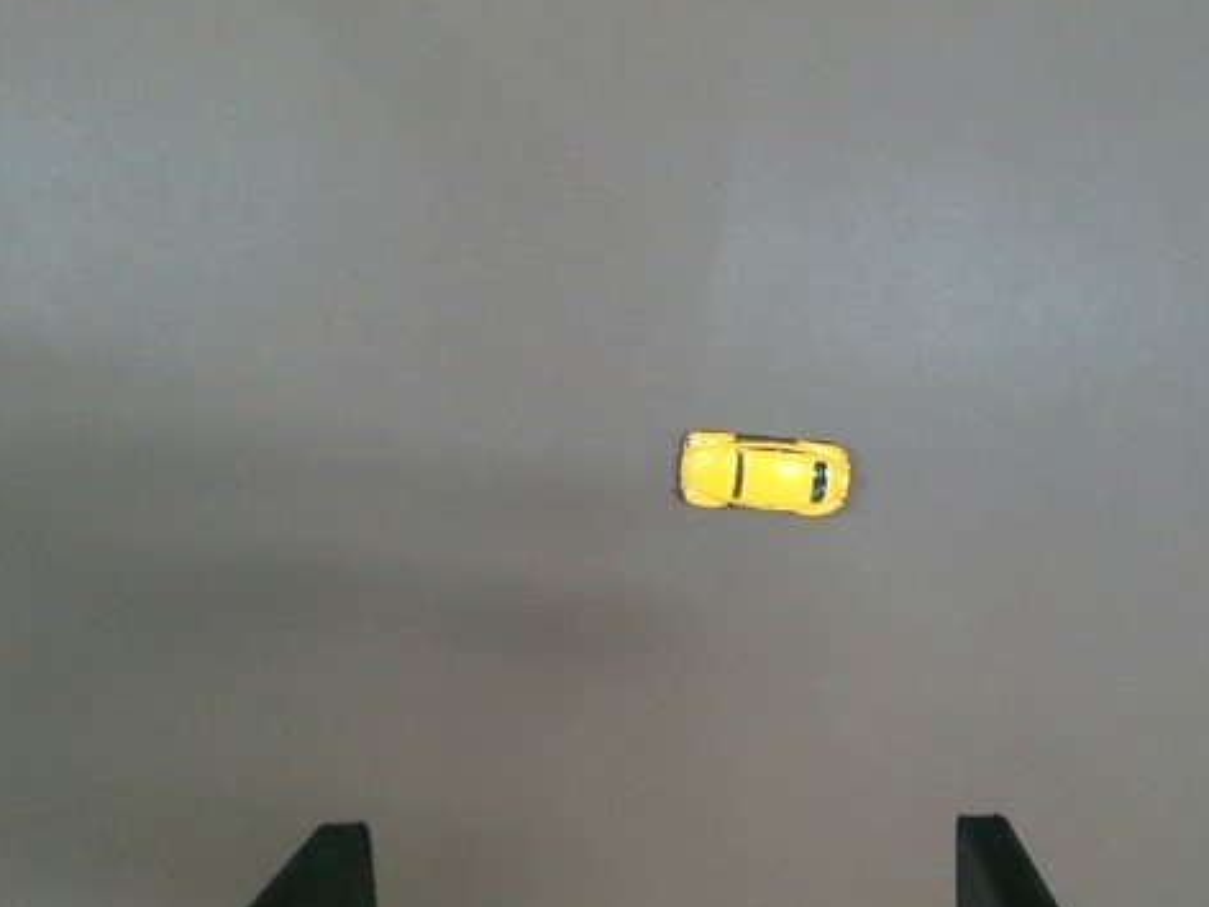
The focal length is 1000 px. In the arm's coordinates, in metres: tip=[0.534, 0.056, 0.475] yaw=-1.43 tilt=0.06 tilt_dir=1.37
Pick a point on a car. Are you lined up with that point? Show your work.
Car: pixel (764, 475)
Going straight down, the gripper lands at: (749, 501)
Offset right in the picture ≈ 0.009 m
Offset up in the picture ≈ 0.016 m
Picture right, in the arm's axes = (cos(yaw), sin(yaw)) = (cos(-1.43), sin(-1.43)) = (0.140, -0.990)
Picture up, in the arm's axes = (-sin(yaw), cos(yaw)) = (0.990, 0.140)
Move = offset right × picture right + offset up × picture up = 0.009 × (0.140, -0.990) + 0.016 × (0.990, 0.140) = (0.017, -0.007) m
New position = tip + move = (0.534, 0.056) + (0.017, -0.007) = (0.551, 0.049) m
Length of the move = √(0.017² + (-0.007)²) = 0.018 m
Lined up (within 0.02 m)? 0.018 < 0.02, so yes
